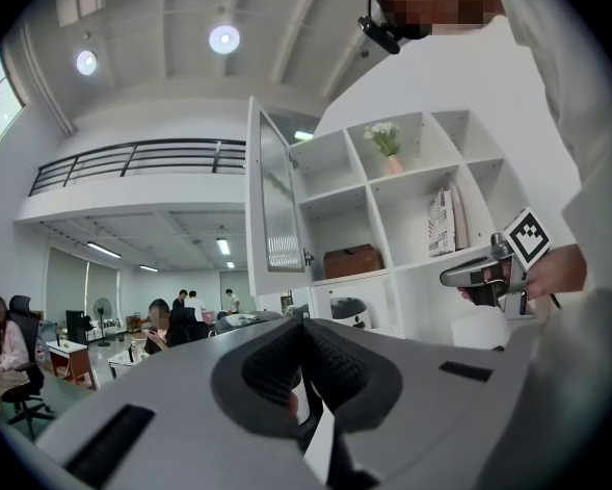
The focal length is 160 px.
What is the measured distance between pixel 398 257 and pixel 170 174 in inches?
102.07

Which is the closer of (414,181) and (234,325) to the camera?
(414,181)

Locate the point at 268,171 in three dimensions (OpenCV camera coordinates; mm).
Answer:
(-107, -214, 419)

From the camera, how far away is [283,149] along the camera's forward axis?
0.583 metres

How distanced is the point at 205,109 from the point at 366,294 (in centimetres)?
419.4

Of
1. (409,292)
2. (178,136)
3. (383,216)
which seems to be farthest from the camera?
(178,136)

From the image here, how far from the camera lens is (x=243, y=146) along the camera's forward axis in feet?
7.627

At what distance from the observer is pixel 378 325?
1350 millimetres

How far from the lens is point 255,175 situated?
345 millimetres

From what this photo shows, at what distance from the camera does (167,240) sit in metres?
2.734

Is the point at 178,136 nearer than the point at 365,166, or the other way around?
the point at 365,166

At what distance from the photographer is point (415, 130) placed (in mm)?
592

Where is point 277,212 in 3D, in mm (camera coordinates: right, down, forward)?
(-78, -90, 425)

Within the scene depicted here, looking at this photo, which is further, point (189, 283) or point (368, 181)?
point (189, 283)

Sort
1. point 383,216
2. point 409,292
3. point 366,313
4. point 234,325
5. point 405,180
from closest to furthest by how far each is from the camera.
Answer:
point 405,180 → point 383,216 → point 234,325 → point 409,292 → point 366,313

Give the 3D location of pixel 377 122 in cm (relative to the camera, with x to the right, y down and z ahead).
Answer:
(32.4, -54.1, 55.6)

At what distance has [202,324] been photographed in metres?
1.233

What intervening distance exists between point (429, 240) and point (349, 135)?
0.586 m

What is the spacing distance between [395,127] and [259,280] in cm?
77.4

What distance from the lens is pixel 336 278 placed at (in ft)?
1.675

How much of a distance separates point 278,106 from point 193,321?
4.105m

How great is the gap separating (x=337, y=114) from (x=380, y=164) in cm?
169.2

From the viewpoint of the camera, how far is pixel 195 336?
1.135 m
